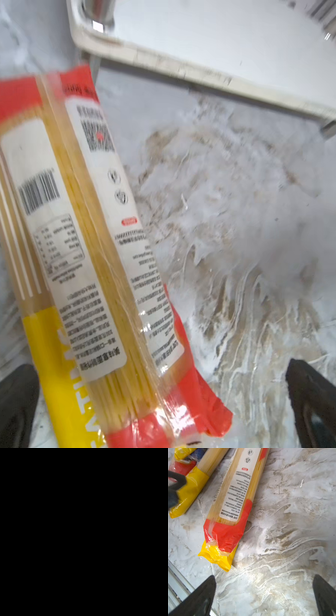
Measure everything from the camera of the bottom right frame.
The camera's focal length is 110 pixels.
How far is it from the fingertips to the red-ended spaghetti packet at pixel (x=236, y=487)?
around 6.3 inches
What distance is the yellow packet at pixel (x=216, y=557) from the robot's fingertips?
around 6.8 inches
